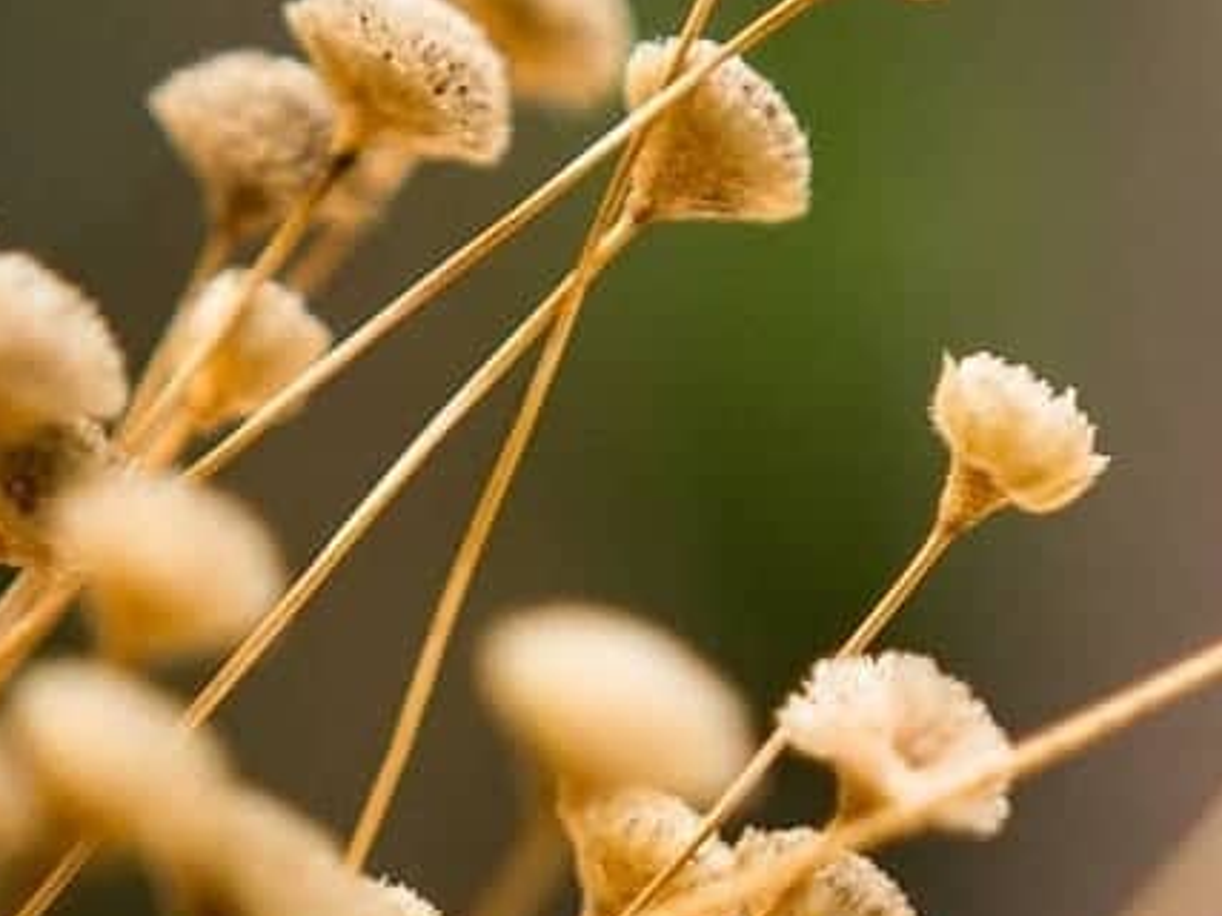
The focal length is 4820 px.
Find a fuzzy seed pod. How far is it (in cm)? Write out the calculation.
Location: (613, 702)
Endpoints: (479, 648), (748, 759)
Size in the image = sqrt((748 - 479)^2 + (759 - 648)^2) = 291 px
Actual size ≈ 1.0 cm
Distance = focal length * actual size / size in the image = 4820 * 1.0 / 291 = 16.6 cm
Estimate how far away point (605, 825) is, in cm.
19.7
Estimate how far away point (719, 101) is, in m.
0.205
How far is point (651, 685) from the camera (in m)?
0.165
